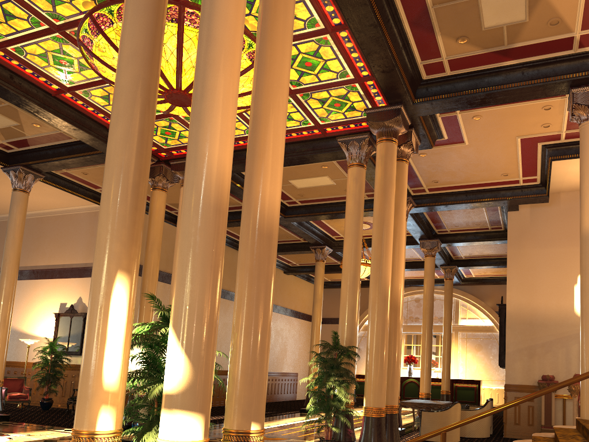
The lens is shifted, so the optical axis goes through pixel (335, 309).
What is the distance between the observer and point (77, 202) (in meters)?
15.6

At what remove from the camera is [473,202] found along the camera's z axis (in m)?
12.8

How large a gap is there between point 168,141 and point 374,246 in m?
5.54

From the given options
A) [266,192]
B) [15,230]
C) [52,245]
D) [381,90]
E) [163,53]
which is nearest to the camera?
[266,192]

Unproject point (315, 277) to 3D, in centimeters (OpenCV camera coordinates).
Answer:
(-67, -116, 1786)

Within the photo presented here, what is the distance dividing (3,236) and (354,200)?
46.3ft

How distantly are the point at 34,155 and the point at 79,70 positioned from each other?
4.28 metres

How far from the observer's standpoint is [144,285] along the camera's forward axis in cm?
1100

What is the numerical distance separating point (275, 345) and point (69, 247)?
9.61 meters

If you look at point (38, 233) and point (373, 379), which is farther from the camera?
point (38, 233)

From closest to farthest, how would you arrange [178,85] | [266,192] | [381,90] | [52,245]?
1. [266,192]
2. [178,85]
3. [381,90]
4. [52,245]

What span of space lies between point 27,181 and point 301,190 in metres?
6.57

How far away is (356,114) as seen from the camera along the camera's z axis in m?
9.26

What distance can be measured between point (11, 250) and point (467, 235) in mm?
12896

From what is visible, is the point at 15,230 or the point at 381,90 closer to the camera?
the point at 381,90

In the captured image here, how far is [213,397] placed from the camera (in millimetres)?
18231

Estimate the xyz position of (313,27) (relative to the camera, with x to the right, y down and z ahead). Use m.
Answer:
(-0.34, -3.93, 6.97)

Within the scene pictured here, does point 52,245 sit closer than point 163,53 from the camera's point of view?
No

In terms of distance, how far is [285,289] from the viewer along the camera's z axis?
23460 mm

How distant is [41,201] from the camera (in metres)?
15.6

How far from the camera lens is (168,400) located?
3537 mm

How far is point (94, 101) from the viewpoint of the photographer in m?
9.21

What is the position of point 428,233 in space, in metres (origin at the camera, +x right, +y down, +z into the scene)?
(3.04, -2.47, 16.22)
